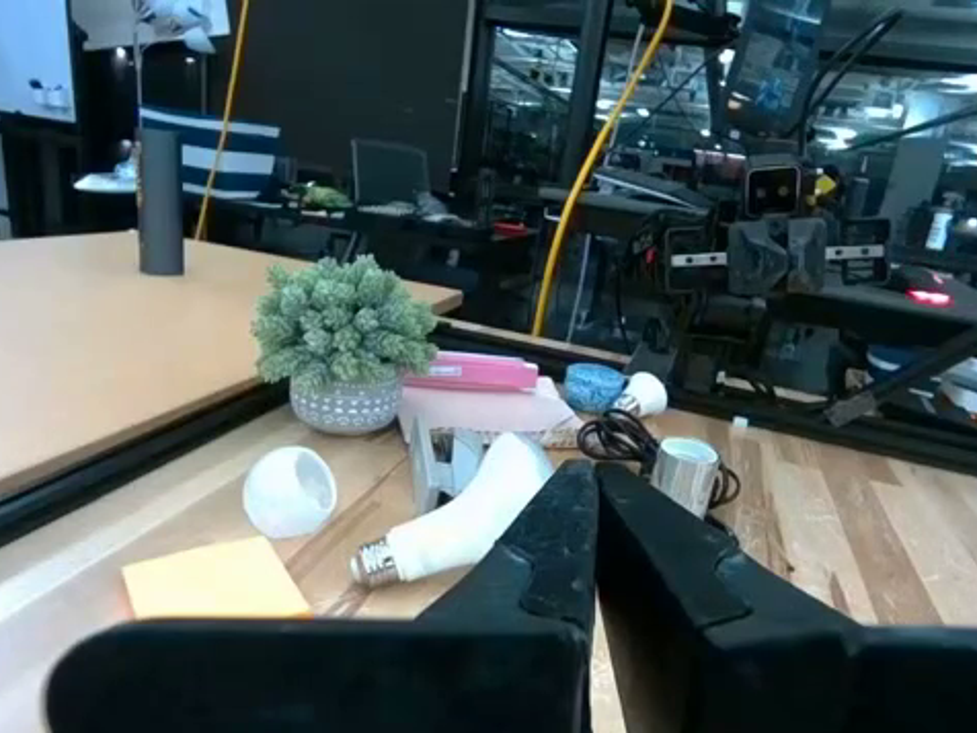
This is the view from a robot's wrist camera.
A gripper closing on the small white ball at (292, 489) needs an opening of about 0.060 m.
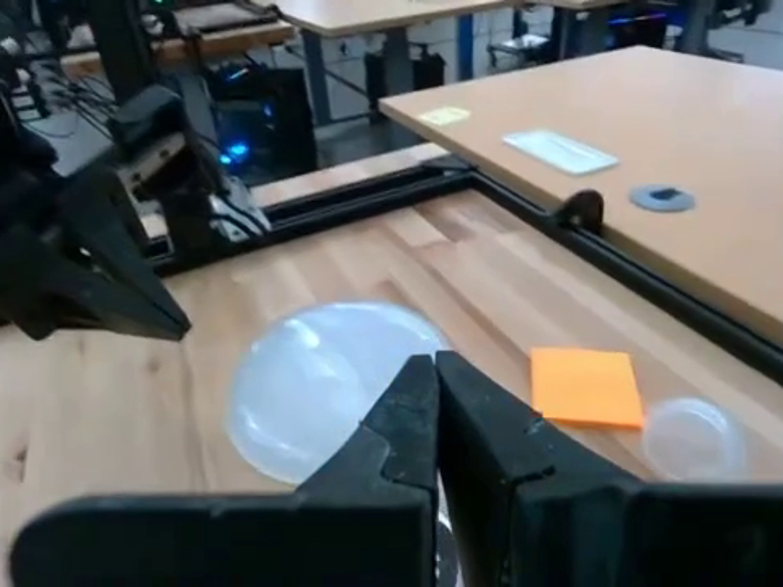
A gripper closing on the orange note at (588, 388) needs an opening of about 0.078 m.
